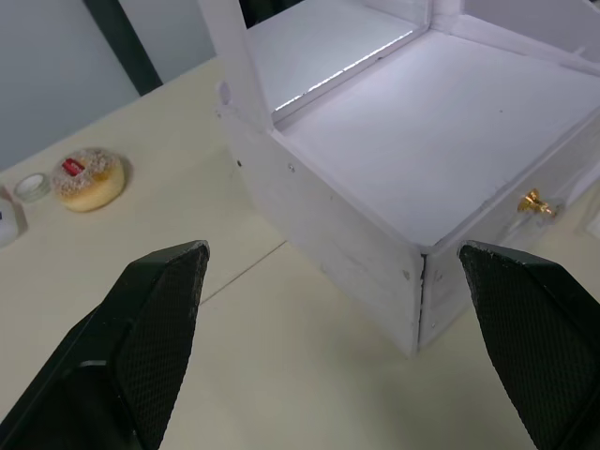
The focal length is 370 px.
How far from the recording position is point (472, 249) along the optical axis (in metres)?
0.094

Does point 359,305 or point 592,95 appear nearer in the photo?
point 592,95

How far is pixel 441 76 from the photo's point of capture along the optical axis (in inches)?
9.05

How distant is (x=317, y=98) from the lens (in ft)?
0.782

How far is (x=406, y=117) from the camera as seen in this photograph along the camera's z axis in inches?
8.43

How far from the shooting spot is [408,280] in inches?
6.61

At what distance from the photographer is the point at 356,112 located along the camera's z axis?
8.95 inches

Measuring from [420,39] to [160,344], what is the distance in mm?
266

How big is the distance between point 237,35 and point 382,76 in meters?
0.115

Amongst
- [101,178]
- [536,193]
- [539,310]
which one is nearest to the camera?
[539,310]

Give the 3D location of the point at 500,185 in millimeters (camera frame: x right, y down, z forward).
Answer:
(92, -17, 167)

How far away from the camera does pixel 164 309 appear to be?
0.233ft

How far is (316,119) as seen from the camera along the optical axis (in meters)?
0.232

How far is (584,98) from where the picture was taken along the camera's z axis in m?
0.190

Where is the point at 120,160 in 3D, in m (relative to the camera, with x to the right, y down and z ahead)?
(-0.225, -0.079, 0.466)

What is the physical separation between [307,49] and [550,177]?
184 mm

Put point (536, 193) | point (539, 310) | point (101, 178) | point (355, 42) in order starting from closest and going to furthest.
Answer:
point (539, 310) < point (536, 193) < point (355, 42) < point (101, 178)

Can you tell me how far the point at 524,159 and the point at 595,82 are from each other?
0.245 feet

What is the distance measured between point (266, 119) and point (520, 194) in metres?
0.136

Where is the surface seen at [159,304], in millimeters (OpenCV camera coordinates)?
(-26, 15, 69)

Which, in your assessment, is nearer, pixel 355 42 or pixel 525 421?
pixel 525 421

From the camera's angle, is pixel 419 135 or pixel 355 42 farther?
pixel 355 42
